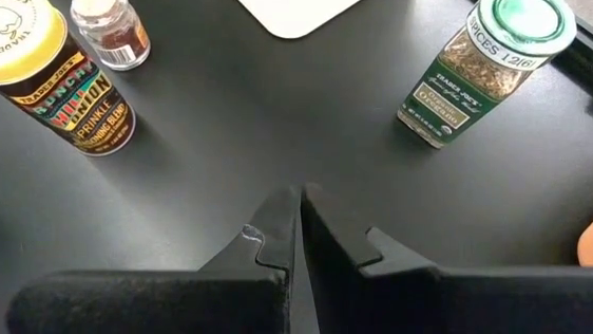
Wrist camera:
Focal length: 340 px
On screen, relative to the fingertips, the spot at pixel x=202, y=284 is lower.
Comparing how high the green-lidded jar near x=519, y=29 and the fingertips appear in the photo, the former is higher.
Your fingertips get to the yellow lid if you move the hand 13 cm to the left, 5 cm up and 6 cm forward.
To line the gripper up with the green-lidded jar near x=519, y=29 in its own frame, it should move 10 cm to the right and 5 cm up.
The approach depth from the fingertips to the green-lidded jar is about 7 cm.
